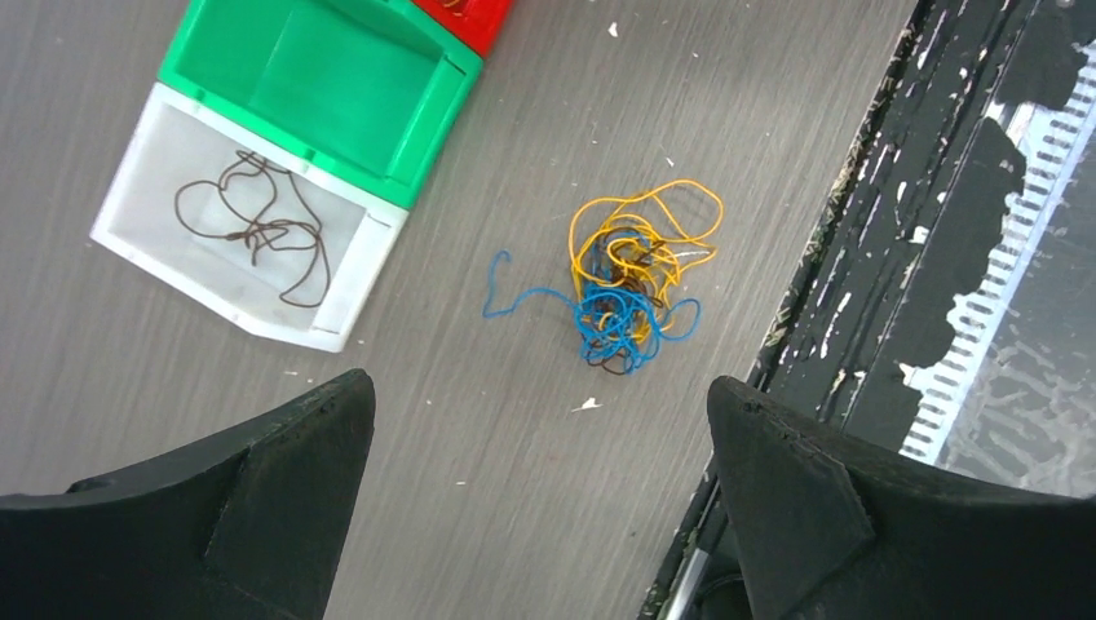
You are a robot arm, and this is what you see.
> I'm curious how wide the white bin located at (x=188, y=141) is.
11.9 centimetres.
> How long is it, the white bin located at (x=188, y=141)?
18.7 centimetres.
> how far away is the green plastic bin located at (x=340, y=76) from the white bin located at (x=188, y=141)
12.1 centimetres.
